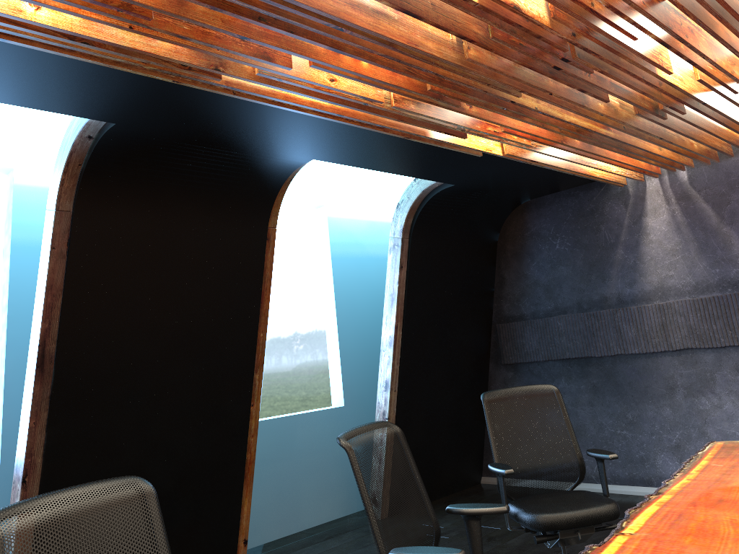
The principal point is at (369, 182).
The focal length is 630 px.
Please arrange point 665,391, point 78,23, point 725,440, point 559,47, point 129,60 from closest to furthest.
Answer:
point 78,23 < point 129,60 < point 559,47 < point 725,440 < point 665,391

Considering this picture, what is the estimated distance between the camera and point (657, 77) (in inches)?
146

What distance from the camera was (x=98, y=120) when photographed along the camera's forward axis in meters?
3.74

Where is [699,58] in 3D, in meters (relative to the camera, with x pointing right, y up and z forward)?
(1.90, 0.71, 3.64)

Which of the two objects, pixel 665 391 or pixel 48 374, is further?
pixel 665 391

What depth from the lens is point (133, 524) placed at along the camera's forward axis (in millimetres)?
2070

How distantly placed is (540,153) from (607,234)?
82.8 inches

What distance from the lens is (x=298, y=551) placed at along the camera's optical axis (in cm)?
539

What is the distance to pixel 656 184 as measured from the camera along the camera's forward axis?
6.26 metres

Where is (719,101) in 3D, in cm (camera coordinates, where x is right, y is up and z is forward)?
(248, 57, 448)

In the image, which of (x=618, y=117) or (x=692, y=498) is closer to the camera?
(x=692, y=498)

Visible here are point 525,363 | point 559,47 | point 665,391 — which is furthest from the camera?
point 525,363

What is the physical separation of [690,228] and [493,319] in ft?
7.97

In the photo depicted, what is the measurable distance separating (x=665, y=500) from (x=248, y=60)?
2654 millimetres

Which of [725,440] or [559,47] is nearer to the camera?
[559,47]

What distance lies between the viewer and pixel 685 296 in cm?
595

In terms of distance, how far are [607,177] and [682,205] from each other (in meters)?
0.78

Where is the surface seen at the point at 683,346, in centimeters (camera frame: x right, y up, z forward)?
(292, -153, 589)

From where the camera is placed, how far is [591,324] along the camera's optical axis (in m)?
6.55

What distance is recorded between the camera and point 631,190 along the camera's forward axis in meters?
6.43

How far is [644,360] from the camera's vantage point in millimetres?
6148

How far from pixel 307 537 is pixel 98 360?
2871 millimetres

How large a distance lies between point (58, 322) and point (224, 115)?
68.9 inches
